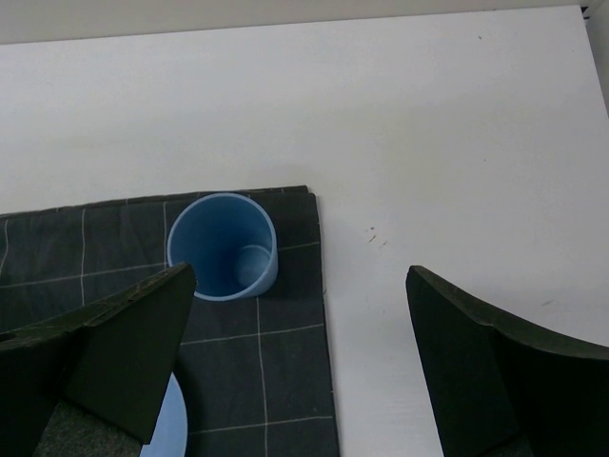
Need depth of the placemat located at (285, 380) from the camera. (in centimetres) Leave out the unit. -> 38.6
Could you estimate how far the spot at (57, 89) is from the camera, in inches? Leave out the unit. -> 19.0
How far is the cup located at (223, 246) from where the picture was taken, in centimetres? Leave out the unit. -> 39.5
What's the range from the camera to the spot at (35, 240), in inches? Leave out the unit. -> 16.9
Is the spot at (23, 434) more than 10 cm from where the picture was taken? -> nope
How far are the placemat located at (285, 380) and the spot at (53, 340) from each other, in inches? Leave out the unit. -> 13.5
